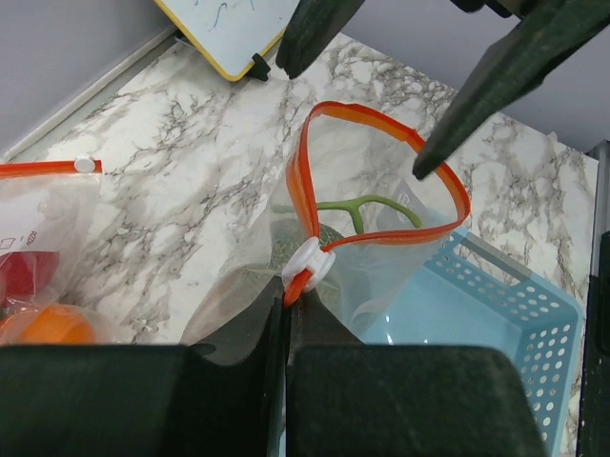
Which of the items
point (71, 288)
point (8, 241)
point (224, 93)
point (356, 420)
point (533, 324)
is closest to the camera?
point (356, 420)

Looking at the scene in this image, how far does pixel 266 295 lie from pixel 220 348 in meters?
0.041

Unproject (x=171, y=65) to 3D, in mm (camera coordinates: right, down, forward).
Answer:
(-206, -253, 556)

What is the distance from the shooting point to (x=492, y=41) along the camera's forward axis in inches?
24.06

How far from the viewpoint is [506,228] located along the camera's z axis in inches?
21.04

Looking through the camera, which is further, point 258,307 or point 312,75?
point 312,75

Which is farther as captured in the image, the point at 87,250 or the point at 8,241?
the point at 87,250

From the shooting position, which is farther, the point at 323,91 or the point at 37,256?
the point at 323,91

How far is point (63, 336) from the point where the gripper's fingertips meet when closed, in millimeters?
247

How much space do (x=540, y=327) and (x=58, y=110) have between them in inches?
25.94

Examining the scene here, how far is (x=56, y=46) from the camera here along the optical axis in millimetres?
449

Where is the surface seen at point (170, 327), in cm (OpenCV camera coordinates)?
(-14.3, 9.7, 38.4)

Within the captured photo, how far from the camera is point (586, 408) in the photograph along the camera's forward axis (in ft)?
1.402

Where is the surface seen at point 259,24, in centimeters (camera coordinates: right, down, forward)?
(-7.5, -32.1, 56.9)

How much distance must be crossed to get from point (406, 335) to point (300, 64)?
0.381m

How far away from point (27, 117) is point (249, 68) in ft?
0.959

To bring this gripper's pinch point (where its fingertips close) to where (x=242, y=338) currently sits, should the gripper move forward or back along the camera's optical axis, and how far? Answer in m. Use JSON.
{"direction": "back", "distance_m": 0.068}

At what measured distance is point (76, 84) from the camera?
1.640ft

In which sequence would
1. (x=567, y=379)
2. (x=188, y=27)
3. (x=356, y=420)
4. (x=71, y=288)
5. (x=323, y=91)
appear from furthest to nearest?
(x=323, y=91) → (x=188, y=27) → (x=71, y=288) → (x=567, y=379) → (x=356, y=420)

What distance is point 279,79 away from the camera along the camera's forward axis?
1.920 feet

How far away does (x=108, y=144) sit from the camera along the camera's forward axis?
47.2cm

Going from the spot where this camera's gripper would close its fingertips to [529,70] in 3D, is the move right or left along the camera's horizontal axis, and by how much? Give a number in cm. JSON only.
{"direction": "right", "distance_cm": 6.2}

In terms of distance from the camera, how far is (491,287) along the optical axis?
43.8 centimetres

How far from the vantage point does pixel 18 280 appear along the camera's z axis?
0.270 meters

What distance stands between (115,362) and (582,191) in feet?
2.422

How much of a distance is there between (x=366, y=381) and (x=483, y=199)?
583 mm

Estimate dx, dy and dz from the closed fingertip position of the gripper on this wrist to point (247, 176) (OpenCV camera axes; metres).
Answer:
(-0.073, -0.093, 0.340)
